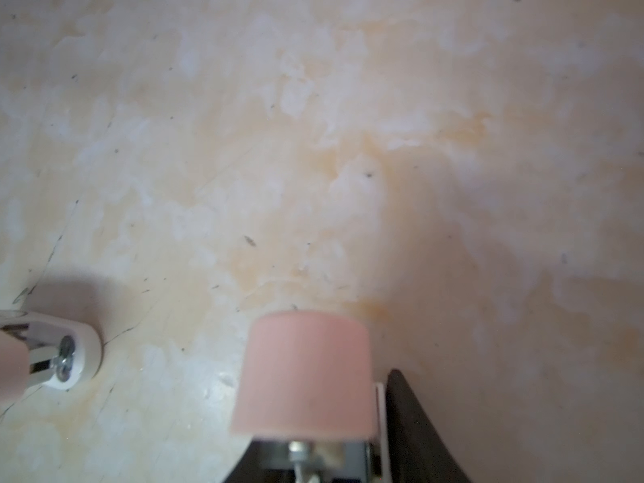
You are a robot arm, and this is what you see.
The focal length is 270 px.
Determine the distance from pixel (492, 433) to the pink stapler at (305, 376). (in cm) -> About 7.7 centimetres.
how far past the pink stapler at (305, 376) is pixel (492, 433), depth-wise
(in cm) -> About 3.4 centimetres.
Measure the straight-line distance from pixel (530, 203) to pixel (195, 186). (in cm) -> About 14.0 centimetres.
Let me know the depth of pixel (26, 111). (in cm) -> About 17.6 centimetres.
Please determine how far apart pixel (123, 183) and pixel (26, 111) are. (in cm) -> About 9.3 centimetres.
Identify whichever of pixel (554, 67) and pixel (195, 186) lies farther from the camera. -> Pixel (195, 186).
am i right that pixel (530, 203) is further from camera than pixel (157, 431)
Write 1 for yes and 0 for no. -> 0
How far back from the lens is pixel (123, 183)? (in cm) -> About 14.7 centimetres.
